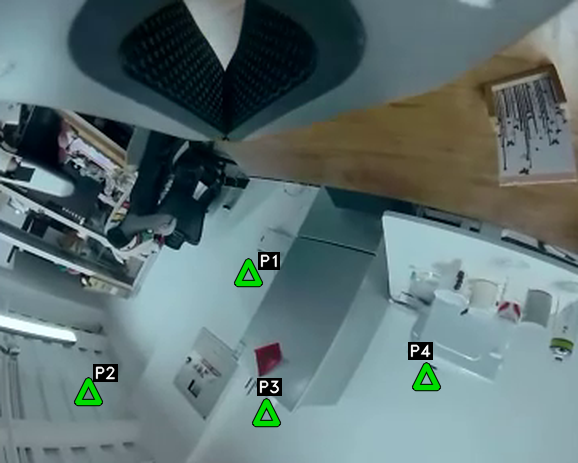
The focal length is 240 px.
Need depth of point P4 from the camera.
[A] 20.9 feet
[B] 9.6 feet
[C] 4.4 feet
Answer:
C
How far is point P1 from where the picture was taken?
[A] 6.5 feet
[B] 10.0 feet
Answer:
A
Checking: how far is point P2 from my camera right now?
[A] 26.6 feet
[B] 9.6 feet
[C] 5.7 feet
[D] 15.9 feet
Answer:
C
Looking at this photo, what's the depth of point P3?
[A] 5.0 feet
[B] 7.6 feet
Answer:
A
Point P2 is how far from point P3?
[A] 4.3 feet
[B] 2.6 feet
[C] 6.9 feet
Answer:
C
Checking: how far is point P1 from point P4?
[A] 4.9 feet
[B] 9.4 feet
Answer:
A
